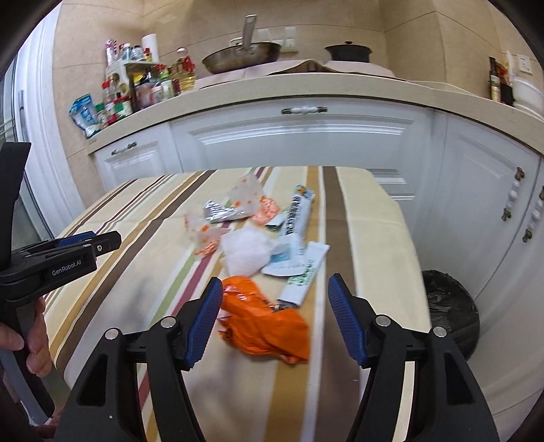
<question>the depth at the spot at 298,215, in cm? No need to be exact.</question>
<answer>23 cm</answer>
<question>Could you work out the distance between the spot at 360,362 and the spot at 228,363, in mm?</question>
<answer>109 mm</answer>
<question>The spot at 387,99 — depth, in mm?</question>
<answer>428 mm</answer>
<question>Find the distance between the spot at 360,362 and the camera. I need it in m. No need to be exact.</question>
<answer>0.06 m</answer>
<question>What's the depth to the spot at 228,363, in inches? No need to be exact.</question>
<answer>5 in</answer>
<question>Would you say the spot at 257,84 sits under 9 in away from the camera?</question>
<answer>no</answer>
